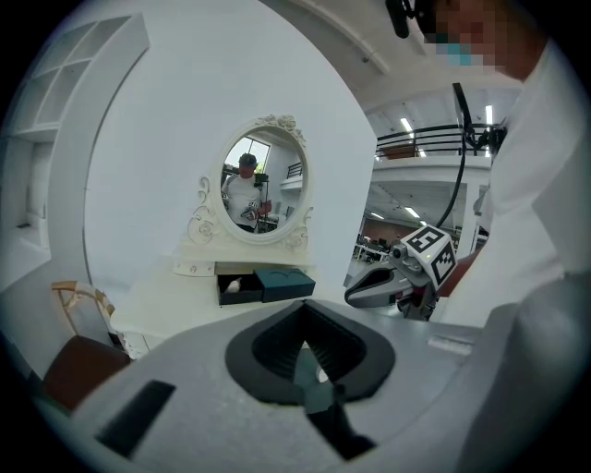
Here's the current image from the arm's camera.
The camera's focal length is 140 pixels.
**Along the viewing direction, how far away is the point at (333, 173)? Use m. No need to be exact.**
roughly 0.91 meters

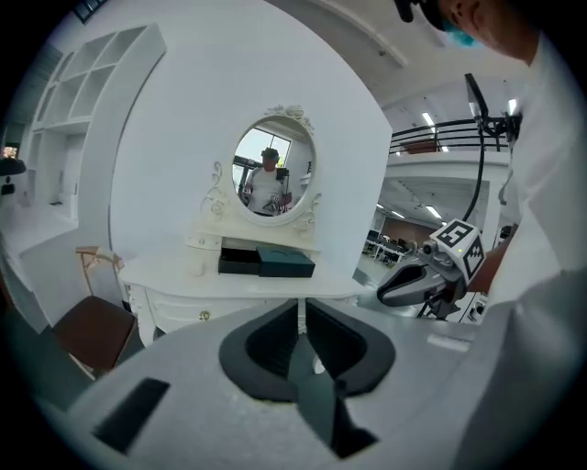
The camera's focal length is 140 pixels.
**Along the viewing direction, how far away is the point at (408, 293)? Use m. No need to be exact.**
roughly 0.17 meters

